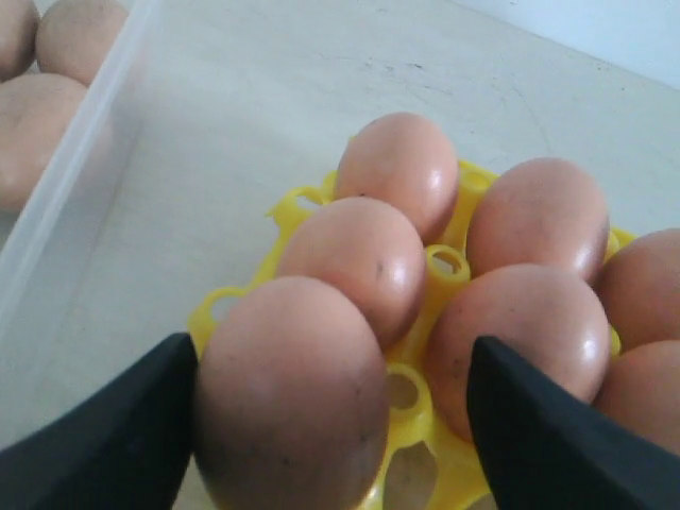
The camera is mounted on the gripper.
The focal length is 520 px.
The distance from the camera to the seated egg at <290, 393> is 3.6 inches.
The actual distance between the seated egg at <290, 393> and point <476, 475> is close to 2.1 inches.
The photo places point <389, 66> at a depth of 13.1 inches.
